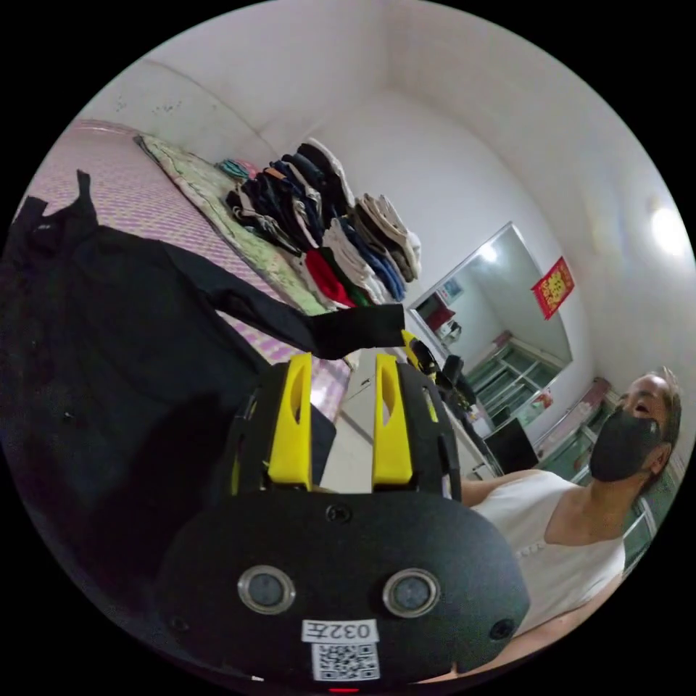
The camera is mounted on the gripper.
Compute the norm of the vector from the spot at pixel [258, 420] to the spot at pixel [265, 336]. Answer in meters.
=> I get 0.262 meters.
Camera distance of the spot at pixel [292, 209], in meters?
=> I'd say 0.581 meters.
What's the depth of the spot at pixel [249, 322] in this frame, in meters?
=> Somewhere near 0.292 meters.
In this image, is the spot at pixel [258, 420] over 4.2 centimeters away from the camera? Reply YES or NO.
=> YES
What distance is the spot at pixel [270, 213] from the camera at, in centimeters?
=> The spot at pixel [270, 213] sits about 53.2 centimeters away.
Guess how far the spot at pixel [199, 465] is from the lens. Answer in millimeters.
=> Somewhere near 120 millimeters.
